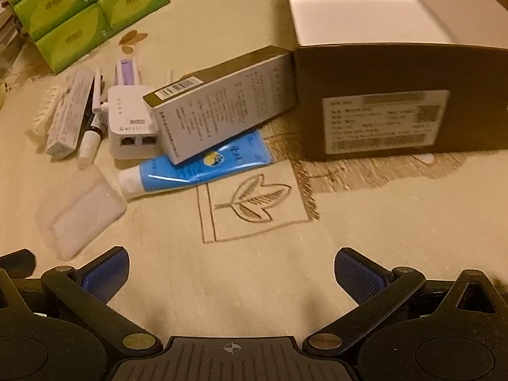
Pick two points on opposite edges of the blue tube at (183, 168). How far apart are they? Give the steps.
Physical size ≈ 14.0 cm
Edges: (120, 186), (265, 146)
Apparent size = √((265 − 120)² + (186 − 146)²) = 150 px
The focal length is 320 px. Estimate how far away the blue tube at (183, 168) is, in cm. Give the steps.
Depth = focal length × physical size / apparent size = 320 × 14.0 / 150 = 29.9 cm
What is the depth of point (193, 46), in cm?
43.6
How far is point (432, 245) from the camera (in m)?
0.209
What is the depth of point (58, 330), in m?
0.055
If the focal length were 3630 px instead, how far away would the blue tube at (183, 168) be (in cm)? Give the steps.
Depth = focal length × physical size / apparent size = 3630 × 14.0 / 150 = 338.8 cm
